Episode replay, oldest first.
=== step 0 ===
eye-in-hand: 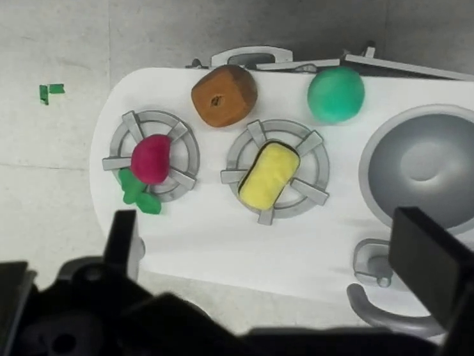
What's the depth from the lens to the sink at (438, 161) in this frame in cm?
60.6 centimeters
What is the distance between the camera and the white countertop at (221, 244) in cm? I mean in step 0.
67.3 centimeters
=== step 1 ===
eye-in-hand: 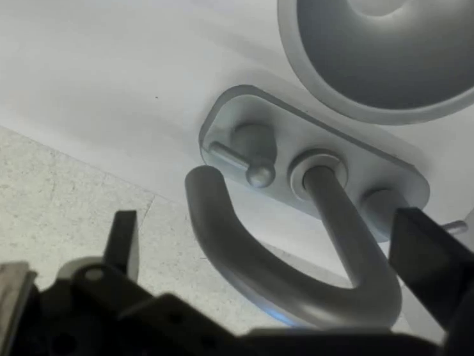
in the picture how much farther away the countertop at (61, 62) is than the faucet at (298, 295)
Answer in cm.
11.4 centimeters
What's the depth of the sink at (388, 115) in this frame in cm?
31.0 centimeters
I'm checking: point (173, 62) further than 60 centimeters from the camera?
nope
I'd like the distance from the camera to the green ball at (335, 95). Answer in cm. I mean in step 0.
56.5 centimeters
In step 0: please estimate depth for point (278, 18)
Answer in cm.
104.4 centimeters
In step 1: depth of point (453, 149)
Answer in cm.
33.2 centimeters
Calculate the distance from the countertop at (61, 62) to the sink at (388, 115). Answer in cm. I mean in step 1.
21.0 centimeters
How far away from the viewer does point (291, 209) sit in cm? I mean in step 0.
64.1 centimeters
